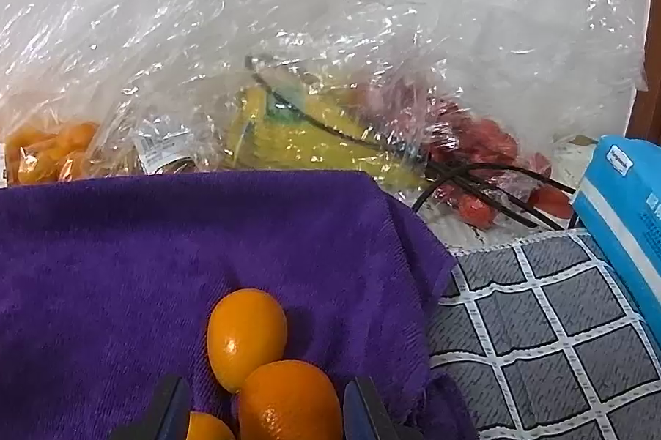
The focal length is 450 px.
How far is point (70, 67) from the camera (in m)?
0.301
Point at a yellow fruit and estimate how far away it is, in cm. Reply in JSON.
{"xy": [248, 322], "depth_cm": 16.8}
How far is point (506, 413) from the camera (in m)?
0.158
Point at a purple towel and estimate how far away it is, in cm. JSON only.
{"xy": [80, 292], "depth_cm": 22.5}
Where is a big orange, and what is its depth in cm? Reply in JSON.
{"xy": [288, 404], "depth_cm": 13.0}
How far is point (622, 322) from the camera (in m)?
0.169
